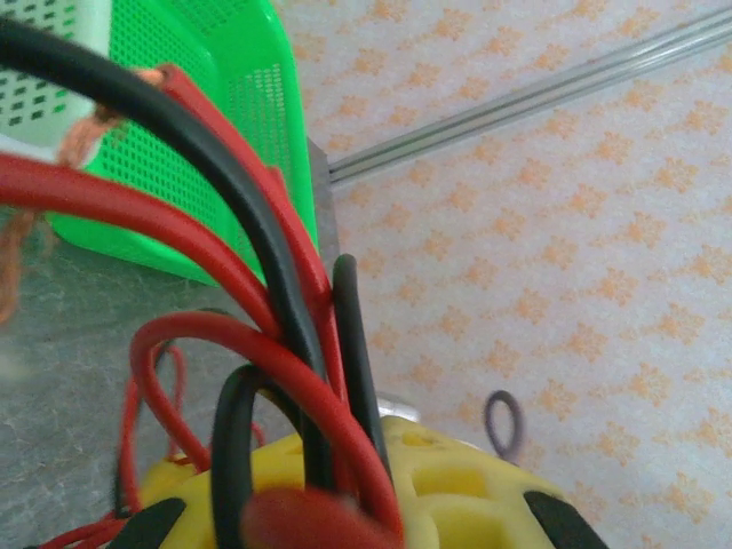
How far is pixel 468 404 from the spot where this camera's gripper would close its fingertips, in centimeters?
65.5

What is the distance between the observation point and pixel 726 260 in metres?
0.607

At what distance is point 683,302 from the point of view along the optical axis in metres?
0.617

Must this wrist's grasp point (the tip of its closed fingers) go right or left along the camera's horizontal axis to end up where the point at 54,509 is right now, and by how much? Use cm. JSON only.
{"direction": "left", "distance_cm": 18.9}

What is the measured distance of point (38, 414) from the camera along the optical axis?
10.94 inches

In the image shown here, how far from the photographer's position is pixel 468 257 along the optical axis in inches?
29.85

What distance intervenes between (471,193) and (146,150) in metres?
0.537

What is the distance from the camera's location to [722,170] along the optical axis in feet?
2.074

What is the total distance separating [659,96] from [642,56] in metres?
0.067

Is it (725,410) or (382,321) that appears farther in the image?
(382,321)

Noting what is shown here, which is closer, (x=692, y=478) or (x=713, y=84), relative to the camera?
(x=692, y=478)

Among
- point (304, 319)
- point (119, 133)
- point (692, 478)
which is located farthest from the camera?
point (692, 478)

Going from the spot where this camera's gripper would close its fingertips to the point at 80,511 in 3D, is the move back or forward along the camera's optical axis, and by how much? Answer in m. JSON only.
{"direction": "forward", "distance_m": 0.192}

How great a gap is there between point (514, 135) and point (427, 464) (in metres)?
0.792

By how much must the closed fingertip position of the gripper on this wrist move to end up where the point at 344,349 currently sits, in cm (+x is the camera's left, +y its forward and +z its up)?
(0.4, -2.2, 2.3)

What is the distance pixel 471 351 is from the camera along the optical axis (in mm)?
721

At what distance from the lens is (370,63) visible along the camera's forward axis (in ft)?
2.153

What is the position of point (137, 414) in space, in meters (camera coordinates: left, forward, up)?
(0.168, 0.336, -0.105)

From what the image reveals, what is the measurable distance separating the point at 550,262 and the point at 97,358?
0.623m

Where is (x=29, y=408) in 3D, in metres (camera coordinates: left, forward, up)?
(0.204, 0.274, -0.082)

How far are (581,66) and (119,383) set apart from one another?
2.535 ft

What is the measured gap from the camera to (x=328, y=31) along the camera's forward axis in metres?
0.595

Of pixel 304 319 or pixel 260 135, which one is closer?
pixel 304 319

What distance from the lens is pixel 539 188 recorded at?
73.4 cm

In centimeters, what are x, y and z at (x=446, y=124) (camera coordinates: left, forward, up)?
(-15.3, 79.5, 26.8)

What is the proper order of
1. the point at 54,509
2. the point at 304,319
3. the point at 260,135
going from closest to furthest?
the point at 304,319 → the point at 54,509 → the point at 260,135

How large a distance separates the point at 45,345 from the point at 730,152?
0.837 m
